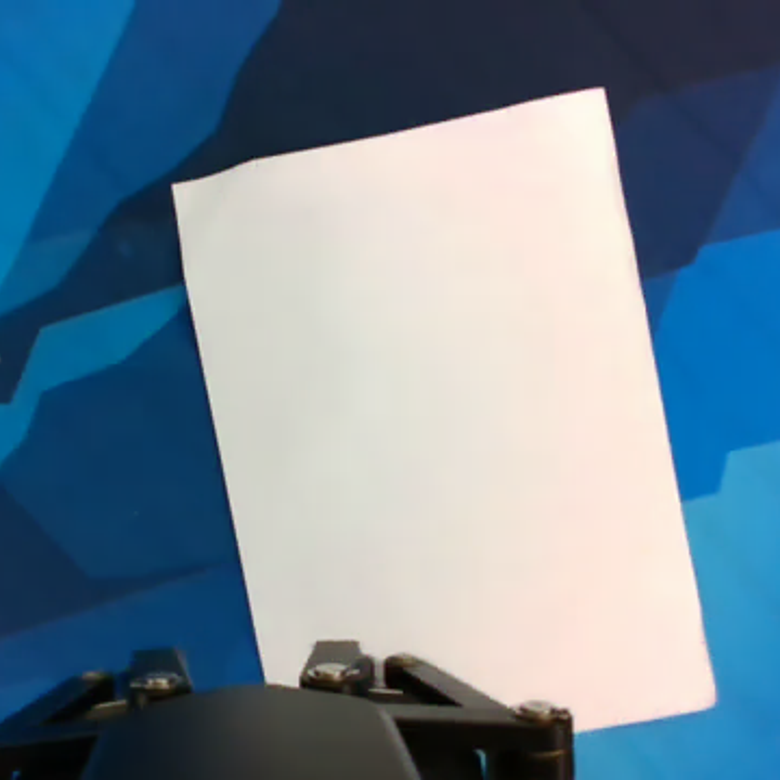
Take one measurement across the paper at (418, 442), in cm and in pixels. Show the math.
Physical span: about 21.0 cm
Edges: (226, 478), (659, 397)
Span in the image = sqrt((659 - 226)^2 + (478 - 397)^2) = 441 px
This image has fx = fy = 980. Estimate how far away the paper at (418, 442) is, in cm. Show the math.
Distance = focal length * physical span / span in the image = 980 * 21.0 / 441 = 46.7 cm
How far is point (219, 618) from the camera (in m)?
0.483
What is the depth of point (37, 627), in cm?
48.8
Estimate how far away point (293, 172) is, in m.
0.469
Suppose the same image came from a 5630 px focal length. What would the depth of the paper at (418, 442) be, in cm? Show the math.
Distance = focal length * physical span / span in the image = 5630 * 21.0 / 441 = 268.1 cm
